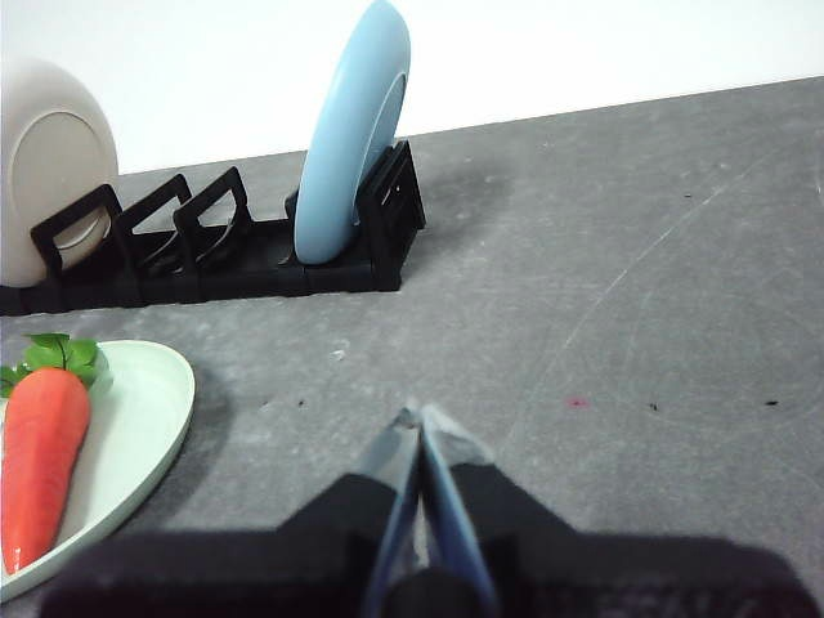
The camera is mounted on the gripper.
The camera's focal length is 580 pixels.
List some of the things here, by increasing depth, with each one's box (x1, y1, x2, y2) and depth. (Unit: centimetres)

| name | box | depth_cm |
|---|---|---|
| orange toy carrot | [0, 333, 98, 573] | 32.9 |
| light green plate | [0, 341, 194, 601] | 35.6 |
| light blue plate | [295, 0, 411, 264] | 35.8 |
| black dish rack | [0, 140, 425, 315] | 52.5 |

